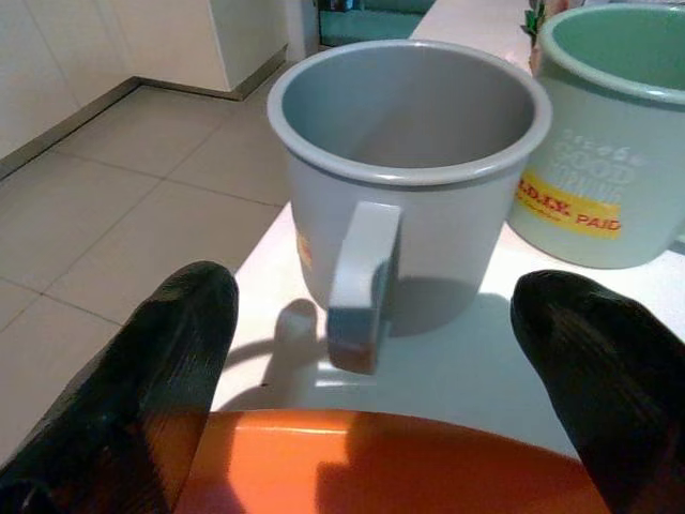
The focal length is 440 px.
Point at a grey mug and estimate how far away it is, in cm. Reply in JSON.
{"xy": [401, 187], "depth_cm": 10.8}
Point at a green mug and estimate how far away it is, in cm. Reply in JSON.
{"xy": [615, 138], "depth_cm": 14.1}
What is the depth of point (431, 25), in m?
0.353
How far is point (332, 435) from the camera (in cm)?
8.7
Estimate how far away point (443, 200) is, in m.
0.112
